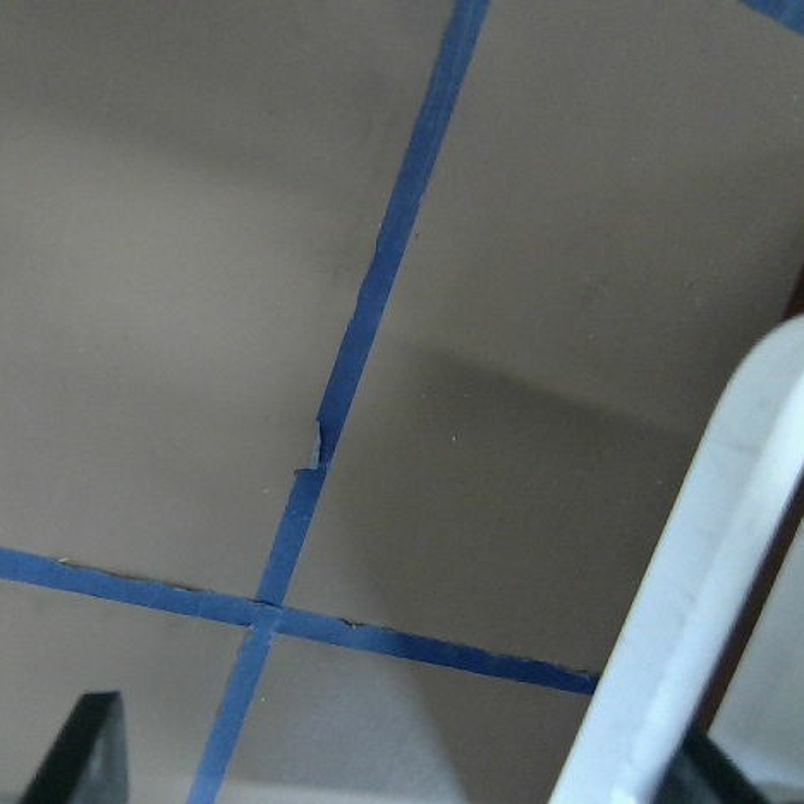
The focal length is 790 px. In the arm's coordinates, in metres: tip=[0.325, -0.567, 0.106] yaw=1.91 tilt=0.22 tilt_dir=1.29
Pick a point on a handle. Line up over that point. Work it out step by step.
Handle: pixel (712, 550)
Where the gripper would land: (278, 517)
Gap right in the picture ≈ 0.071 m
Gap up in the picture ≈ 0.030 m (measured parallel to the ground, though from here the point appears below the landing spot)
Picture right, in the arm's axes = (cos(yaw), sin(yaw)) = (cos(1.91), sin(1.91)) = (-0.333, 0.943)
Picture up, in the arm's axes = (-sin(yaw), cos(yaw)) = (-0.943, -0.333)
Move = gap right * picture right + gap up * picture up = 0.071 * (-0.333, 0.943) + 0.030 * (-0.943, -0.333) = (-0.052, 0.057) m
New position = tip + move = (0.325, -0.567) + (-0.052, 0.057) = (0.273, -0.510) m
Distance to move = sqrt((-0.052)^2 + 0.057^2) = 0.077 m
Lined up already (within 0.02 m)? 0.077 >= 0.02, so no
